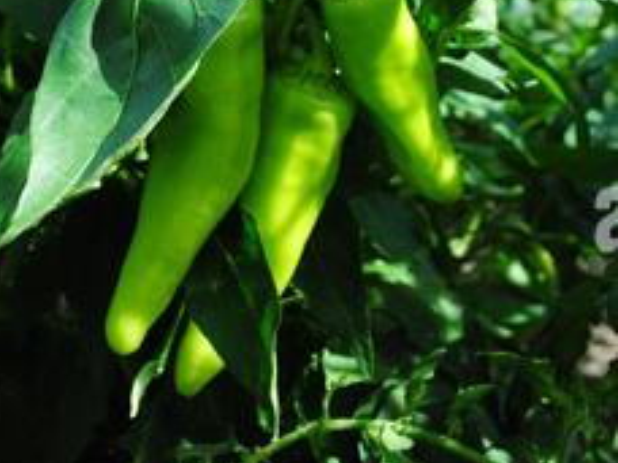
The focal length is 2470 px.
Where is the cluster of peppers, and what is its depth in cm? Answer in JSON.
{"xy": [296, 109], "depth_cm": 81.4}
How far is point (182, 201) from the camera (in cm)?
79.7
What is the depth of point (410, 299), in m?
1.037
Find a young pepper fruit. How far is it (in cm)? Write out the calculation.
Location: (191, 177)
Opposite edges: (120, 353), (261, 1)
Apparent size = √((261 - 120)² + (353 - 1)²) = 379 px
Physical size ≈ 12.3 cm
Depth = focal length · physical size / apparent size = 2470 · 12.3 / 379 = 80.2 cm
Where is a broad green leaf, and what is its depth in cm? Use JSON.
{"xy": [115, 63], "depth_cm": 76.1}
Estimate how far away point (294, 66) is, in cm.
83.1
